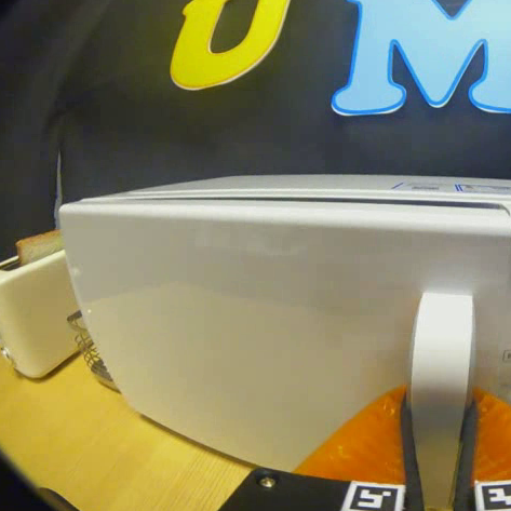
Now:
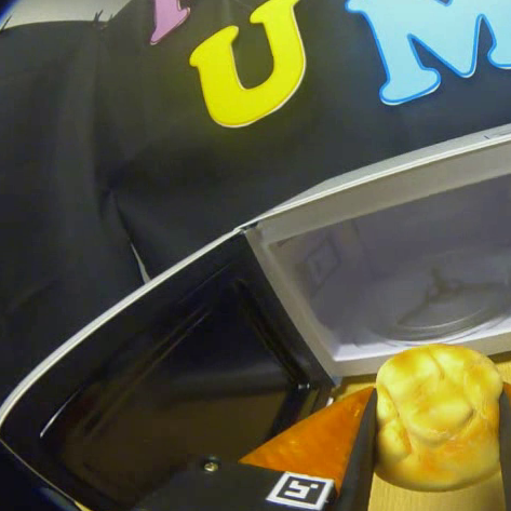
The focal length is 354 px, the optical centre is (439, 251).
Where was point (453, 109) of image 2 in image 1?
[406, 139]
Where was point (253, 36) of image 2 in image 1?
[247, 0]
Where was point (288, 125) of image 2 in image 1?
[231, 104]
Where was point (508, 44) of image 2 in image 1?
[498, 83]
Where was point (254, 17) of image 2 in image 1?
out of view
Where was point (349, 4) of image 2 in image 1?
out of view
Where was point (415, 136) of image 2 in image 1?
[349, 158]
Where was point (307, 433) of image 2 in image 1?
on the gripper
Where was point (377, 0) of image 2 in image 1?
out of view
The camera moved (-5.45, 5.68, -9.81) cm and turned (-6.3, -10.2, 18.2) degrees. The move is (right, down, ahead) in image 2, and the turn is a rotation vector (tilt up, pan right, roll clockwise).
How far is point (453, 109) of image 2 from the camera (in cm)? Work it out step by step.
Match in image 1: (406, 139)
Lens distortion: too large to triangulate
Depth: about 55.7 cm
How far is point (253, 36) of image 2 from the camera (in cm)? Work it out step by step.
Match in image 1: (247, 0)
Lens distortion: too large to triangulate
Depth: about 53.9 cm
